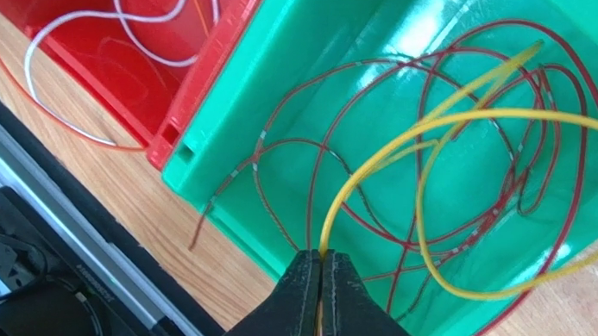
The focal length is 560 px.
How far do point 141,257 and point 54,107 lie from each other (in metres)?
0.11

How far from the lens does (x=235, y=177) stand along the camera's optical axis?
0.820 ft

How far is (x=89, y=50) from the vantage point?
0.28 metres

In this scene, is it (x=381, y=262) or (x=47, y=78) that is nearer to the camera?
(x=381, y=262)

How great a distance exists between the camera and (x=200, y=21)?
27.8cm

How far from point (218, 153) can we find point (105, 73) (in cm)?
9.6

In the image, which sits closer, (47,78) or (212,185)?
(212,185)

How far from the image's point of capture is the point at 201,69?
193mm

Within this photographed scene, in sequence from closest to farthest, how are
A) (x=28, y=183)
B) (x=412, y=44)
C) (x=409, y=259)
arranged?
1. (x=412, y=44)
2. (x=409, y=259)
3. (x=28, y=183)

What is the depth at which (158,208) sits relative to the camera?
332mm

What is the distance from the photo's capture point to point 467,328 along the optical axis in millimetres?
171

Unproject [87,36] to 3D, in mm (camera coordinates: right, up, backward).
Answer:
(-105, 65, -283)

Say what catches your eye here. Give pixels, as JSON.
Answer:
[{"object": "yellow cable", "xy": [535, 115]}]

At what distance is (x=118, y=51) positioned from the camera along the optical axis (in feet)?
0.95

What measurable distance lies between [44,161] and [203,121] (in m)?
0.22

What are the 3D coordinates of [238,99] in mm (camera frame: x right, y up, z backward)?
(-20, 23, -189)

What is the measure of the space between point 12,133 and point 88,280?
0.371 feet

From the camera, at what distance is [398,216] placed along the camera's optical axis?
0.26 m
